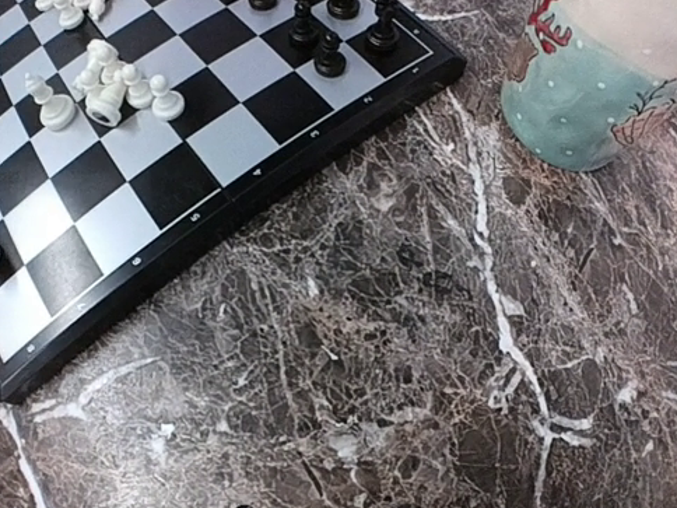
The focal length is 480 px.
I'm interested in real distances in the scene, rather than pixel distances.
From the spot at pixel (375,179) to the spot at pixel (521,228) it is 74 millimeters.
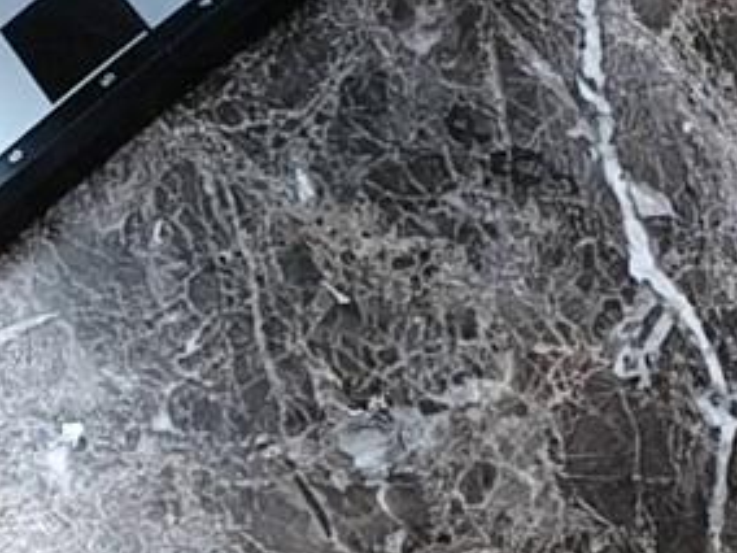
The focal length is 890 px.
From the spot at pixel (221,292) to the spot at pixel (338,543) it is 70 millimeters.
